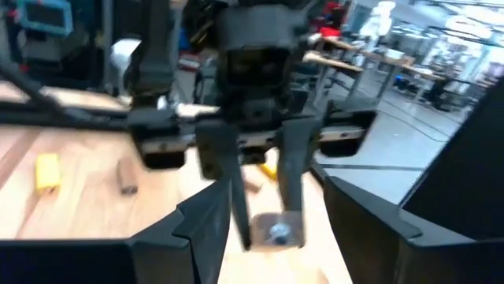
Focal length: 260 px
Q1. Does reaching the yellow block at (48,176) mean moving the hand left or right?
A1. left

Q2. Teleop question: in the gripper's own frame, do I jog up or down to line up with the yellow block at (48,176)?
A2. down

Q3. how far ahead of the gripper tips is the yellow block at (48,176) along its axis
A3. 22.8 cm

